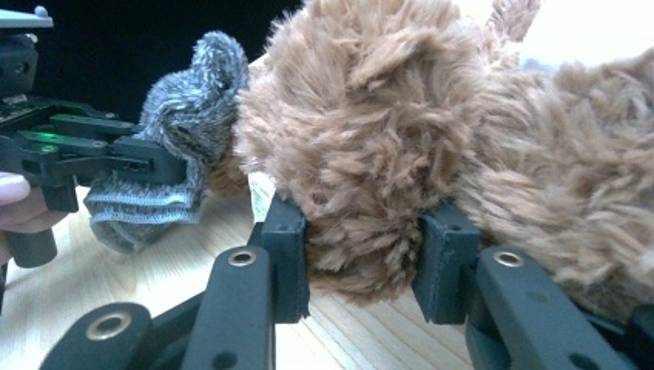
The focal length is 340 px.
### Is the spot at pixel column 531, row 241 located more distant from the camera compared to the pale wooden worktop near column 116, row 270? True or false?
false

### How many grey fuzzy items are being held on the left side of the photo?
There is one grey fuzzy item.

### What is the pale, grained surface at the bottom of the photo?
A wooden tabletop

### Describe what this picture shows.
A black gripper closes on a fluffy brown plush item above a pale wooden surface, while another gripper on the left holds a grey fuzzy cloth-like item.

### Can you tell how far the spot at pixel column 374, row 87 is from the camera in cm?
7.7 cm

